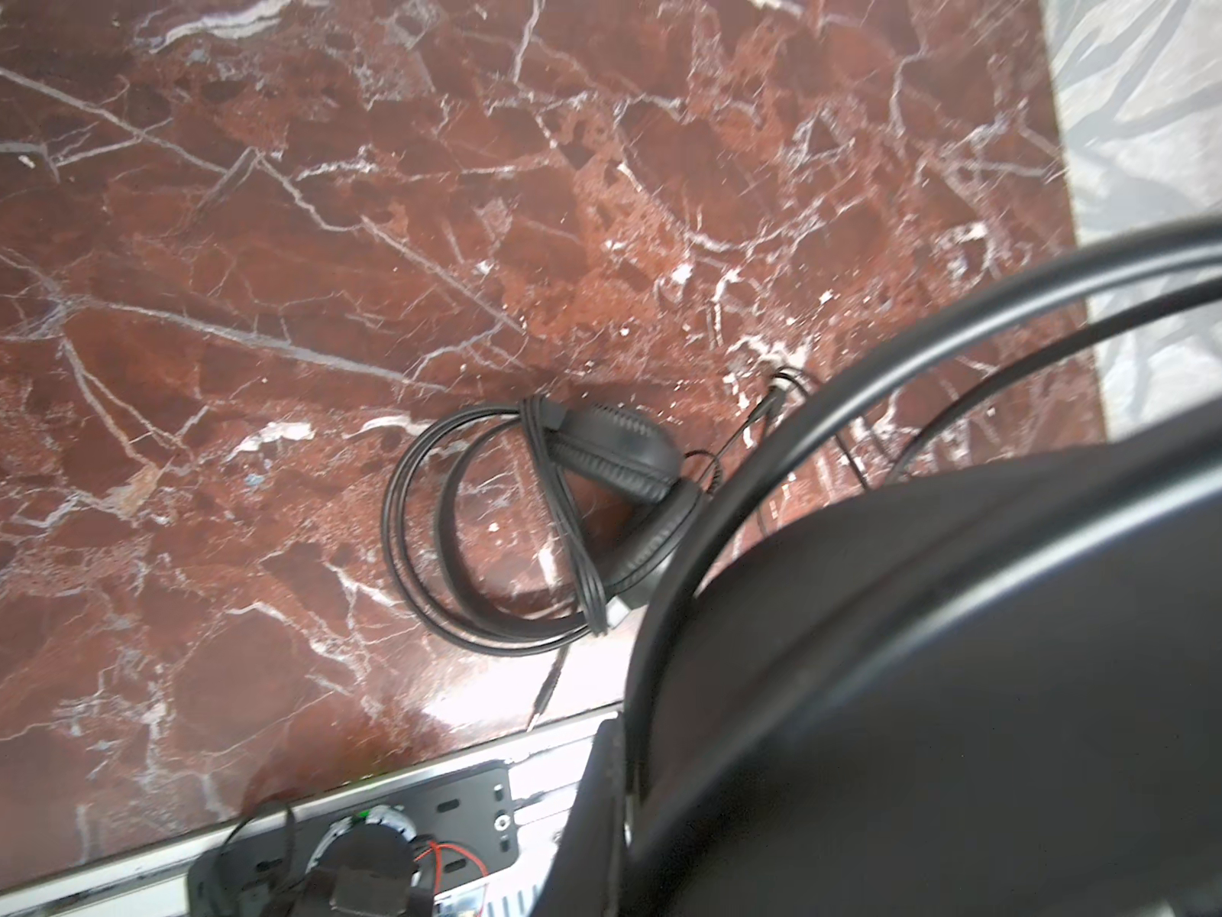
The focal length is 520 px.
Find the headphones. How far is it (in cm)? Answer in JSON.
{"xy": [603, 444], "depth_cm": 34.1}
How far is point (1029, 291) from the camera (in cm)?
6.1
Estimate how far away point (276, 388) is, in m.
0.364
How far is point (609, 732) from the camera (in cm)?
9.0
